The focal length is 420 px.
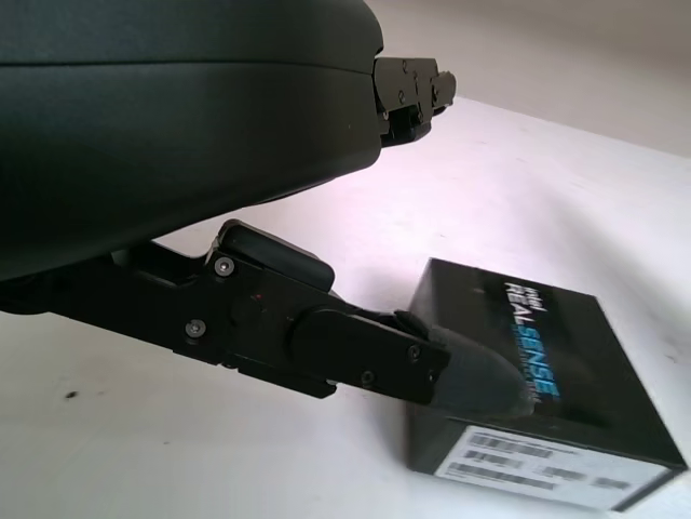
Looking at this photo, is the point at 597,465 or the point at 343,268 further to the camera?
the point at 343,268

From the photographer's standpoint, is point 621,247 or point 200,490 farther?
point 621,247

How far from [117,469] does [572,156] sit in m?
0.504

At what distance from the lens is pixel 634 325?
0.278 m

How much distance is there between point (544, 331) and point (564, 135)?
1.381ft

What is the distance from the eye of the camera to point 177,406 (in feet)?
0.558

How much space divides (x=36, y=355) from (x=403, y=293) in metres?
0.178

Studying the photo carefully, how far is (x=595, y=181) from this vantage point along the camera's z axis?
17.04 inches

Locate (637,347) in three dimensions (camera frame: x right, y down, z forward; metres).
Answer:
(0.184, 0.058, 0.263)

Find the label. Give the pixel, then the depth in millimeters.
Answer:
(551, 464), 153 millimeters

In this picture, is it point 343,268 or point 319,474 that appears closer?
point 319,474

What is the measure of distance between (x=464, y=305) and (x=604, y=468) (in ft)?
0.253

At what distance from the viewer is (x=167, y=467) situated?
15.3 centimetres

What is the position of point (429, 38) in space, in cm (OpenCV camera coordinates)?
(9.9, -25.5, 49.4)

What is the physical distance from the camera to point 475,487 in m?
0.175

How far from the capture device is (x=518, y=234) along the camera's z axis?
0.319 meters

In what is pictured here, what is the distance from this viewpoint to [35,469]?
0.472ft

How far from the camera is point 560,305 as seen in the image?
0.200 metres
